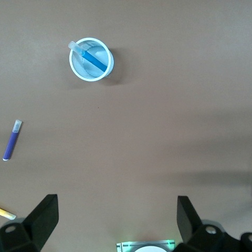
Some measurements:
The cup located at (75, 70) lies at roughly 17.9 in from the camera.
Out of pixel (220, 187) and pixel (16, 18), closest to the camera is pixel (16, 18).
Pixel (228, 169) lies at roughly 23.2 in from the camera.
